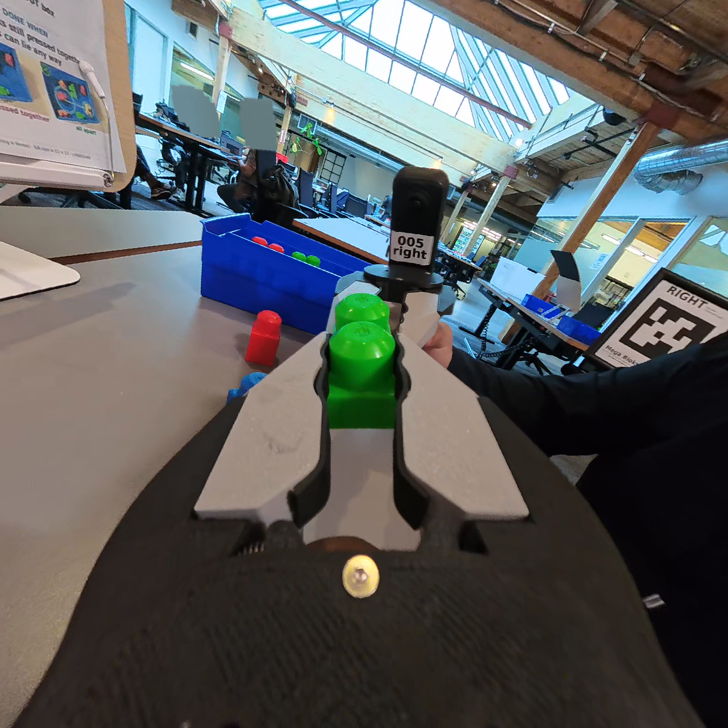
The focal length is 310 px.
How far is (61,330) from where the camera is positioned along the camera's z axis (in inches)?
10.97

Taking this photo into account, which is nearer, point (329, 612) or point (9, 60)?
point (329, 612)

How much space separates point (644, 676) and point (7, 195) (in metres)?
0.504

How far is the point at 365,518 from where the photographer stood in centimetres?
23.5

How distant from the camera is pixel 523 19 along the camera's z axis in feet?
10.150

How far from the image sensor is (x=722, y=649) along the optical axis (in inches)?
9.97

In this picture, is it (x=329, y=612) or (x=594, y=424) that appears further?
(x=594, y=424)

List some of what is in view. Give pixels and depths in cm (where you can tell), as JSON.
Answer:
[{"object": "blue bin", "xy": [268, 283], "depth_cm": 43.0}, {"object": "green block", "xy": [360, 378], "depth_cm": 11.8}, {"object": "grey worktop", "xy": [118, 374], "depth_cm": 26.0}, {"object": "blue block", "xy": [246, 384]}, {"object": "small red block", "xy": [264, 339], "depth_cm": 33.9}]

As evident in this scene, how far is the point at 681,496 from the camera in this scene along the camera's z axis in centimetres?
32.0

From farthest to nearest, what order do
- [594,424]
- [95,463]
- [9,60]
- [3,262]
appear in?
1. [594,424]
2. [3,262]
3. [9,60]
4. [95,463]

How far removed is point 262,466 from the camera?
2.85 inches

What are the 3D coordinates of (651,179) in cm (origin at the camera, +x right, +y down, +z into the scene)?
(360.6, -231.6, 383.5)

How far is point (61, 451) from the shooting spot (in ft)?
0.626

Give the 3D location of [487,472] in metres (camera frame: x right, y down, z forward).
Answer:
(0.029, 0.025, 0.071)

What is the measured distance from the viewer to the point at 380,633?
1.73 inches

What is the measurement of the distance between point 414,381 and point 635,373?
18.13 inches

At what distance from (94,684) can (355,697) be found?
3.4 centimetres

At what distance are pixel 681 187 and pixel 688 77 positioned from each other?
1.187m
